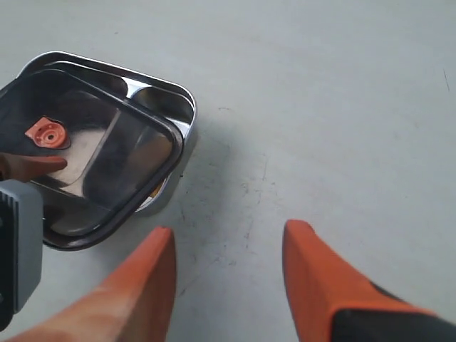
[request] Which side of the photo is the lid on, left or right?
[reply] left
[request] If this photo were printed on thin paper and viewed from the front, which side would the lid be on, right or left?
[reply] left
